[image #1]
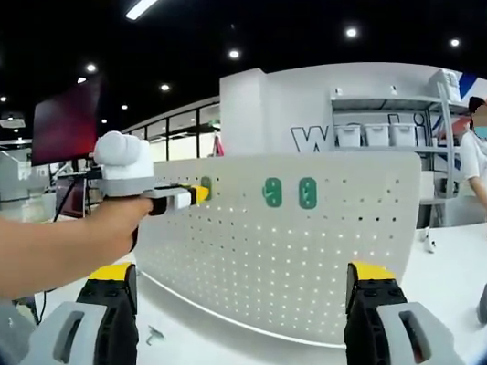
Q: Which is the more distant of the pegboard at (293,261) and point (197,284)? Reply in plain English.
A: Looking at the pegboard at (293,261) and point (197,284), the one further back is point (197,284).
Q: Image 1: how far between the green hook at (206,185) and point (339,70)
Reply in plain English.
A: A string stretched from the green hook at (206,185) to point (339,70) would measure 282.0 centimetres.
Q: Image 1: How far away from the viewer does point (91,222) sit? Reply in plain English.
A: Seen from the camera, point (91,222) lies at a depth of 16.4 centimetres.
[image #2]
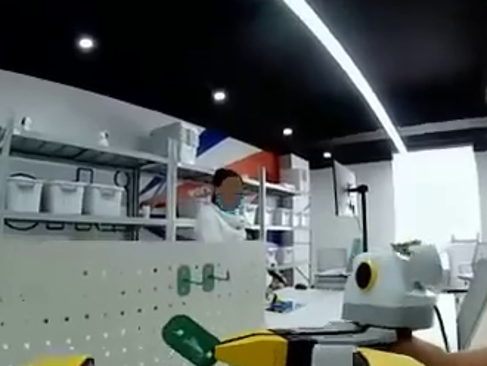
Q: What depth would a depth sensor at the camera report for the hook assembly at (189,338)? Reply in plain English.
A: The camera is separated from the hook assembly at (189,338) by 18.5 centimetres.
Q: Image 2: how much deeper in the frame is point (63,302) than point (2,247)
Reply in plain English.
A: How much farther point (63,302) is than point (2,247) from the camera: 4.4 centimetres.
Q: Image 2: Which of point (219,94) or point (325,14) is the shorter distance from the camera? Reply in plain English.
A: Checking point (219,94) against point (325,14), the one with less depth is point (325,14).
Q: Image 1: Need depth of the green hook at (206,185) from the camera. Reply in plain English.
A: Looking through the camera, the green hook at (206,185) is about 34.9 centimetres away.
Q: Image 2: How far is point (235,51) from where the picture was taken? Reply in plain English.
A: The distance between the lens and point (235,51) is 299.9 centimetres.
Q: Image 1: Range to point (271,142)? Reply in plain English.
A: From the look of it, point (271,142) is 279.9 centimetres from the camera.
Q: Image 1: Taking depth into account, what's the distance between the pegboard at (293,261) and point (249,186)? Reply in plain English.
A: The pegboard at (293,261) and point (249,186) are 13.9 centimetres apart.
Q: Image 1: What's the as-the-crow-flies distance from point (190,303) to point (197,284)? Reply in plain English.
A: The segment joining point (190,303) and point (197,284) has a length of 9.1 centimetres.
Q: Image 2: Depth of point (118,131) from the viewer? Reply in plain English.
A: The distance from the camera to point (118,131) is 306.9 centimetres.
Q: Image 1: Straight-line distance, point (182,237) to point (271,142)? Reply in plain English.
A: A straight line from point (182,237) to point (271,142) would be 255.6 centimetres long.
